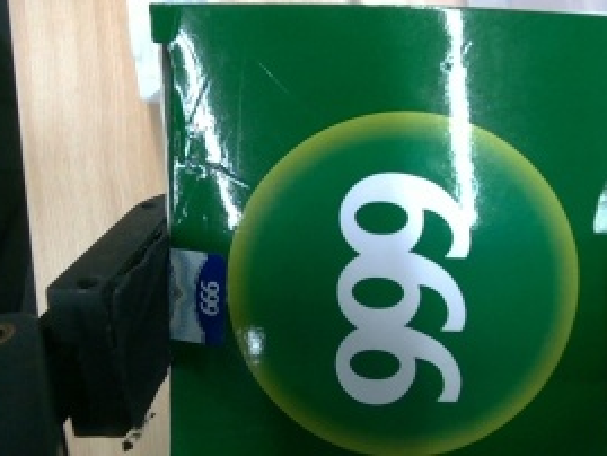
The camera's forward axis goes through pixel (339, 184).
Prompt: Relative to the camera, where is the label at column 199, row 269? Axes are x right, y down, z forward; units are mm.
Response: (-23, 14, 79)

Prompt: Tell me the x, y and z of the green packet as seen from the camera, in mm, with x right, y down, z forward.
Response: (10, -6, 75)

